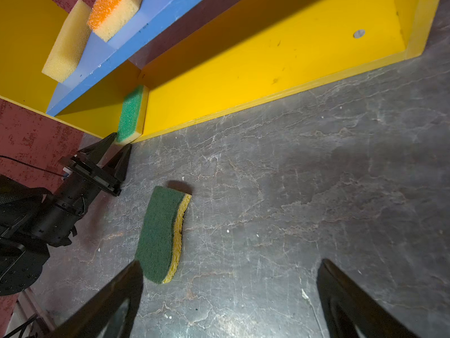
- up-down alignment to the blue board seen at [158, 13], tool frame: Up: 12 centimeters
- the yellow sponge seen at [111, 14] L/R of the fingertips: Left
- the yellow sponge seen at [111, 14] depth along approach from fingertips: 17 centimeters
- end effector lateral offset to the blue board: Left: 6 centimeters
- Aim at the yellow sponge seen at [111, 14] image vertical direction: Up
